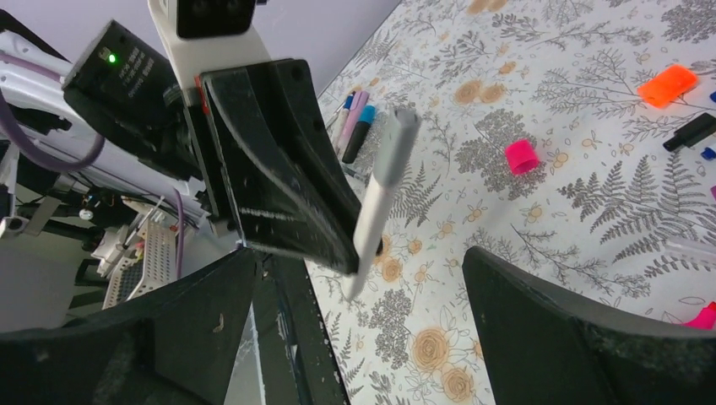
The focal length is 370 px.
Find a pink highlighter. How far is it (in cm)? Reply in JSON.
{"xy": [359, 103], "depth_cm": 64.5}
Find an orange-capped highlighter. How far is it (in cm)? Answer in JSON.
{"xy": [677, 79], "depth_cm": 29.7}
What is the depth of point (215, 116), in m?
0.191
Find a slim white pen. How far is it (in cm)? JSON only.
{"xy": [404, 124], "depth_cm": 12.8}
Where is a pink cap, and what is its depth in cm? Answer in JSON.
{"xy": [523, 160], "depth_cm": 35.9}
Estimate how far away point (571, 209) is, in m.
0.319
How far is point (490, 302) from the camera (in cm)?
11.8
